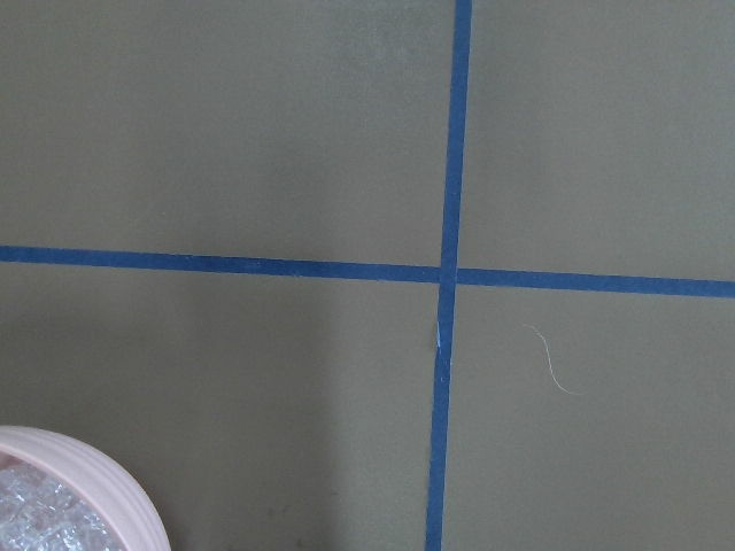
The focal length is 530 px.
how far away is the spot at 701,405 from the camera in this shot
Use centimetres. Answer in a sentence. The image puts the spot at 701,405 at a depth of 32.7 centimetres.
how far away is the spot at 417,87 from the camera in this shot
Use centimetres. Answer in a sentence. The image puts the spot at 417,87 at a depth of 32.6 centimetres.
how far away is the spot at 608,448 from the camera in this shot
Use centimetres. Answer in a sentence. The image puts the spot at 608,448 at a depth of 32.8 centimetres.
